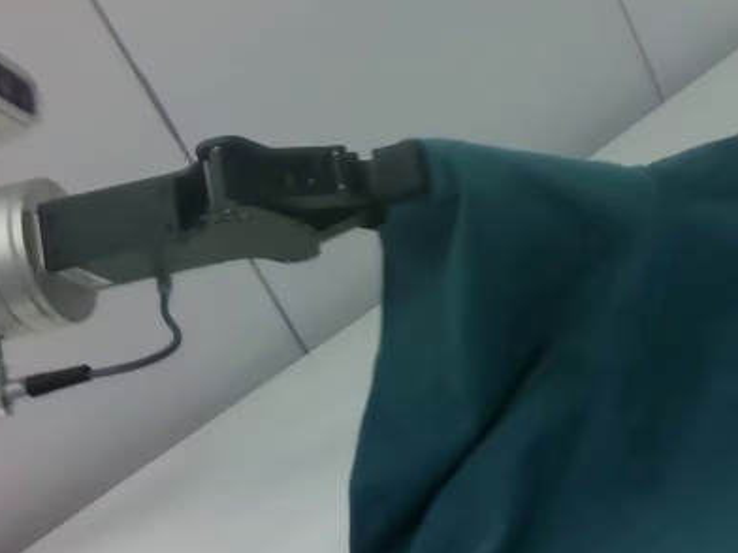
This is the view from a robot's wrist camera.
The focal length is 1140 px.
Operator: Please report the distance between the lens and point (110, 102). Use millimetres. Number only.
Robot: 819
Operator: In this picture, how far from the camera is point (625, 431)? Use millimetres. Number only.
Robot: 477
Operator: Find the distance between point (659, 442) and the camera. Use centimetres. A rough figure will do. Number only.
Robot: 46
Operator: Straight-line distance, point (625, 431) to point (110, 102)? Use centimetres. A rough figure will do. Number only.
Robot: 48
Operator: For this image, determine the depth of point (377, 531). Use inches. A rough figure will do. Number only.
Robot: 20
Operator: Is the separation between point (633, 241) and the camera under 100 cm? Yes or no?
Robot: Yes
